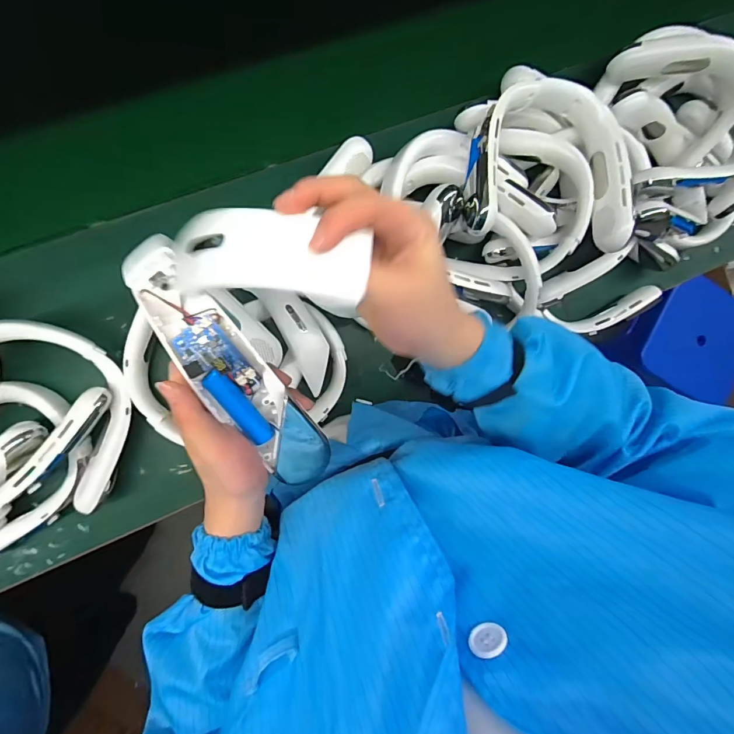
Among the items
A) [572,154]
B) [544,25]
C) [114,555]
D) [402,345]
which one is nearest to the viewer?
[402,345]

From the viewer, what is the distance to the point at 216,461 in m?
0.28

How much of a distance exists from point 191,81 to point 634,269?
84.4 cm

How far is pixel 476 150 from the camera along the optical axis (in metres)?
0.48

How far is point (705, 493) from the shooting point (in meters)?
0.25

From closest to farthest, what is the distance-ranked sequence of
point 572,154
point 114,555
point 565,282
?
point 572,154, point 565,282, point 114,555

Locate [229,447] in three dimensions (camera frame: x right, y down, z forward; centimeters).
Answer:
(-9.2, 5.4, 27.7)

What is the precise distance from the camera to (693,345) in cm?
115.9

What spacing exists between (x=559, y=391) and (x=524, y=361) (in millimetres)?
34

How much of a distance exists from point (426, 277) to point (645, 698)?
0.21 m

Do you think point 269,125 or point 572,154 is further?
point 269,125

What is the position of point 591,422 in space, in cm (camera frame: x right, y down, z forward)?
(16.5, 4.1, 30.4)

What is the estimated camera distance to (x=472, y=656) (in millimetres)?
207

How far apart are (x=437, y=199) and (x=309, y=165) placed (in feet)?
0.66

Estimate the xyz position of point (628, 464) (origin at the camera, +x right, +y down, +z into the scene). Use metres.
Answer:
(0.192, 0.071, 0.304)

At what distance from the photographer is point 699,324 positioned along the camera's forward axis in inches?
43.93

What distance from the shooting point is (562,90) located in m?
0.51

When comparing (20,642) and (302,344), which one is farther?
(20,642)

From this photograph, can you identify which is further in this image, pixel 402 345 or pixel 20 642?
pixel 20 642

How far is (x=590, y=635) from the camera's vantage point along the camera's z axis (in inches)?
7.70

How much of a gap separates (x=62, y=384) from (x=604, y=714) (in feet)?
2.00

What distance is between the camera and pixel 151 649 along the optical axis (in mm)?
315

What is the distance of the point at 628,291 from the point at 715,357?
0.64 metres
